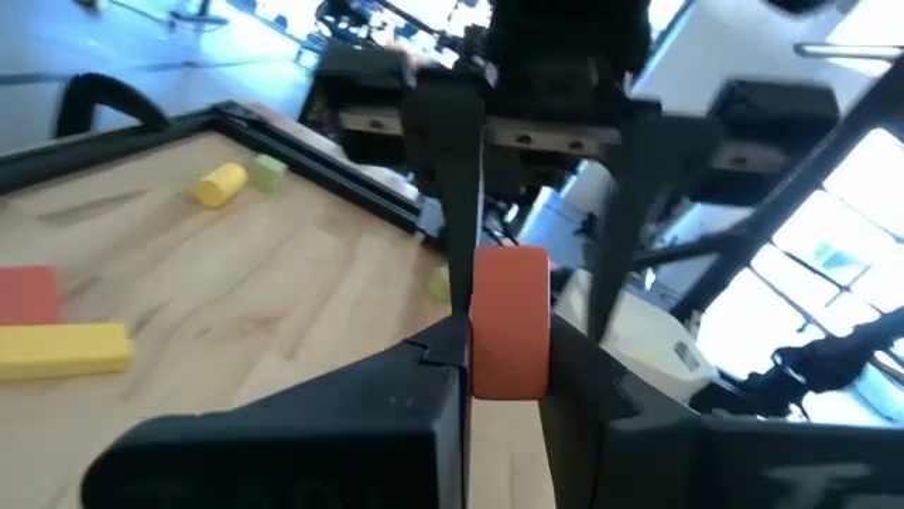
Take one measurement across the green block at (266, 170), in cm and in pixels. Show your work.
Physical size ≈ 4.1 cm
Edges: (258, 189), (273, 158)
Size in pixels = √((273 − 258)² + (189 − 158)²) = 34 px
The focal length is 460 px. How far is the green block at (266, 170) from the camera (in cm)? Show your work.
Depth = focal length × physical size / size in pixels = 460 × 4.1 / 34 = 55.5 cm
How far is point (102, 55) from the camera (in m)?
2.571
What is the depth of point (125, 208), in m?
0.397
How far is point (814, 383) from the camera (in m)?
0.724
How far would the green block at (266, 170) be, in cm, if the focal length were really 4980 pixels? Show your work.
Depth = focal length × physical size / size in pixels = 4980 × 4.1 / 34 = 600.5 cm
